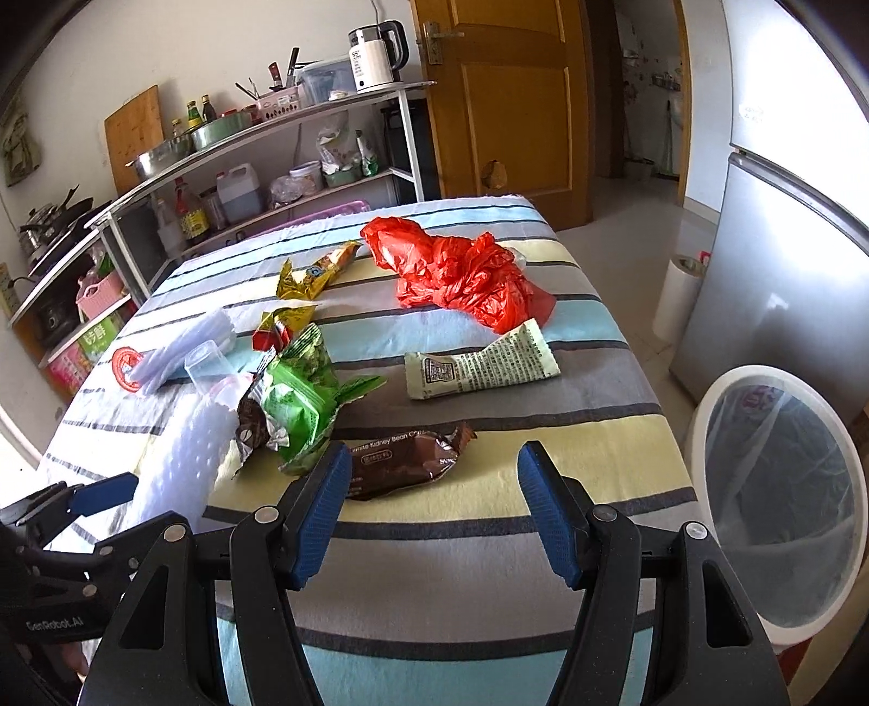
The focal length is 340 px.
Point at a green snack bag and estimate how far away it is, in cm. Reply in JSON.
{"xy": [298, 402], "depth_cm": 14.7}
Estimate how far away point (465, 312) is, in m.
0.223
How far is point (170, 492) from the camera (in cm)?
11.4
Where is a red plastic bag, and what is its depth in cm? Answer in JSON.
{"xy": [462, 277], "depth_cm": 18.5}
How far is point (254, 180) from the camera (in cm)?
97.9
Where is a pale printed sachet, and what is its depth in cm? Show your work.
Position in the image: (478, 366)
Endpoints: (406, 379), (549, 346)
Apparent size = √((549 − 406)² + (379 − 346)²) = 147 px
True size ≈ 7.8 cm
Distance = focal length × true size ÷ apparent size = 340 × 7.8 ÷ 147 = 18.0 cm
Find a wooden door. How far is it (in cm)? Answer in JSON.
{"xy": [504, 98], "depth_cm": 94.0}
